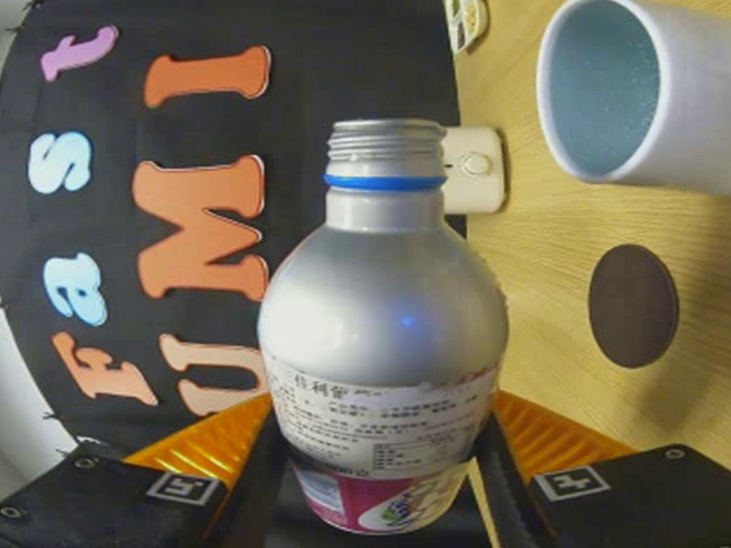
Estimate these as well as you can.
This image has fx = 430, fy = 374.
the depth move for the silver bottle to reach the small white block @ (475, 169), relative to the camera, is farther
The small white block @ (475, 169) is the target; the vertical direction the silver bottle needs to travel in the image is up.
